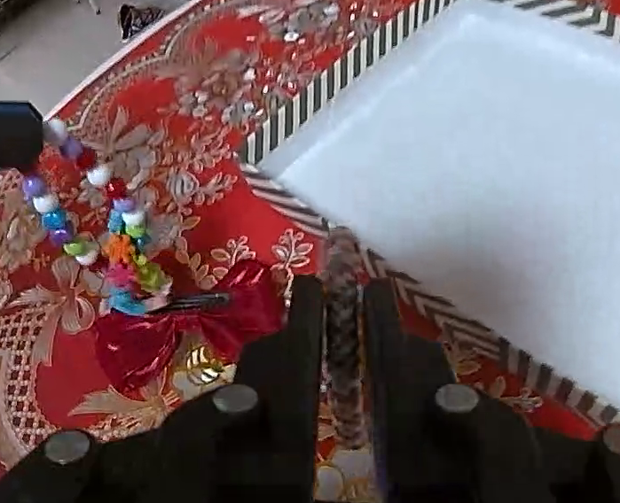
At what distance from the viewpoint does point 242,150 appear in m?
0.306

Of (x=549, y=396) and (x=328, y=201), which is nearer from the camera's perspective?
(x=549, y=396)

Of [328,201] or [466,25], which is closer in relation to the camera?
[328,201]

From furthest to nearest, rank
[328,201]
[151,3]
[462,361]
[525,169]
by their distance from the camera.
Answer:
[151,3] > [328,201] > [525,169] > [462,361]

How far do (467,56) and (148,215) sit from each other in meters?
0.247

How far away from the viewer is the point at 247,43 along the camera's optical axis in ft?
1.461

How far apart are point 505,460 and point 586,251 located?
20.9 centimetres

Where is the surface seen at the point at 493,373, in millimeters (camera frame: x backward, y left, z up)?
(-234, -82, -58)

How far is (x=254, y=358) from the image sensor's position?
0.321ft

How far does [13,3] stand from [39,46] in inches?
28.49

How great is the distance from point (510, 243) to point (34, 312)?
0.295 m

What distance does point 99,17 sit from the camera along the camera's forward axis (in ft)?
7.935

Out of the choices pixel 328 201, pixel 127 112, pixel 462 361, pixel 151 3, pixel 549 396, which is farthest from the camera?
pixel 151 3

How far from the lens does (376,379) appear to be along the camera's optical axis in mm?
96

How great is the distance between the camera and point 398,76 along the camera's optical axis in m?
0.358

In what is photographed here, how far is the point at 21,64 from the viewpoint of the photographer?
94.36 inches

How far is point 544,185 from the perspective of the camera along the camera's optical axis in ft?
0.905

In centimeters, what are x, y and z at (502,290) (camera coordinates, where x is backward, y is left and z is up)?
(-25.1, -9.2, -2.1)

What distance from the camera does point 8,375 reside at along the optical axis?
0.304 m

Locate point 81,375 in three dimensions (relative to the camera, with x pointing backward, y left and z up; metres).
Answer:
(-0.292, 0.132, -0.076)

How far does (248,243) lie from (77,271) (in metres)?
0.122

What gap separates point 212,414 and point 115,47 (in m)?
2.402
